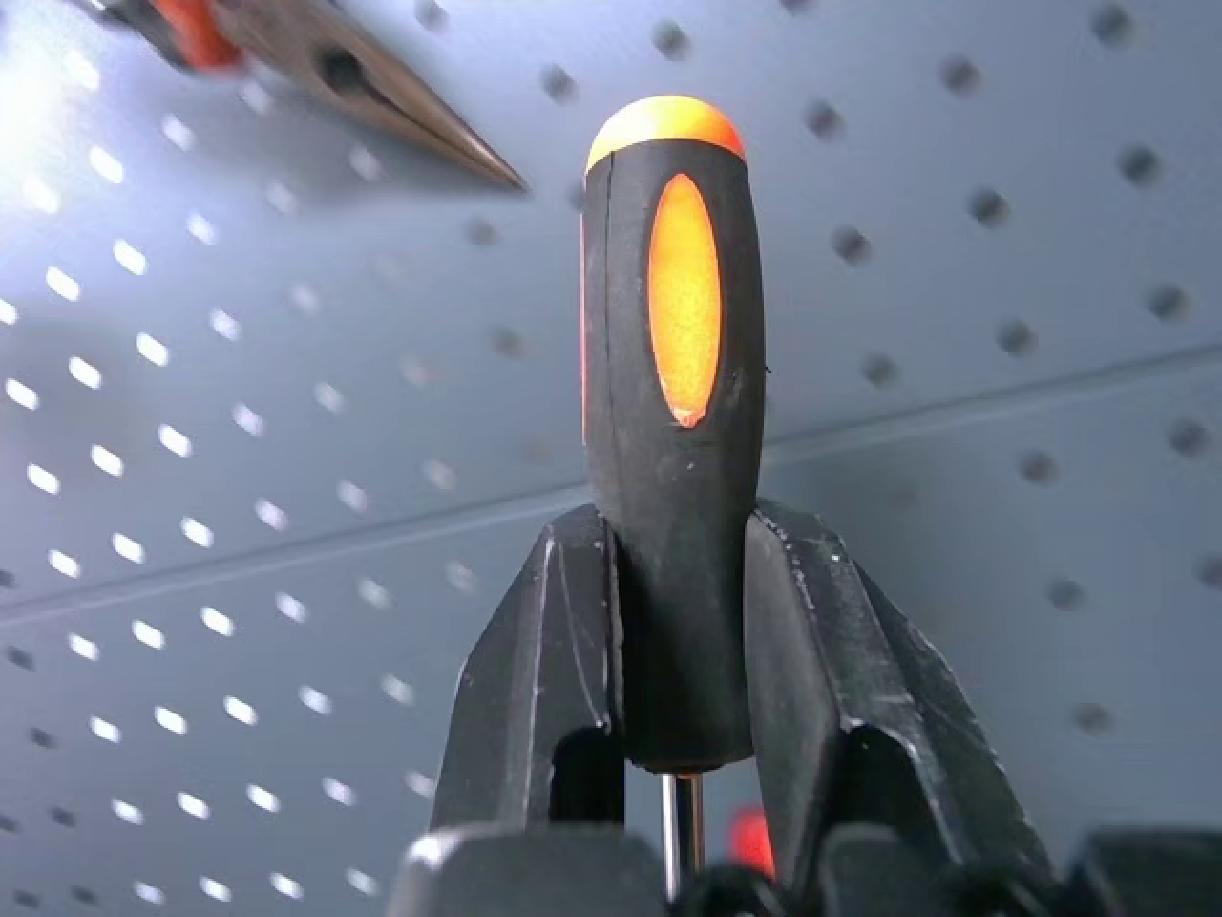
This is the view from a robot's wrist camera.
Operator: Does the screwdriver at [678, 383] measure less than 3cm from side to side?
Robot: Yes
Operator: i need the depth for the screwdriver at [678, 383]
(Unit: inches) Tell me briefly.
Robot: The screwdriver at [678, 383] sits 3.4in from the camera.
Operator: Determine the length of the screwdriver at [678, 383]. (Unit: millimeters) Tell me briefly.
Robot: End to end, the screwdriver at [678, 383] spans about 95mm.
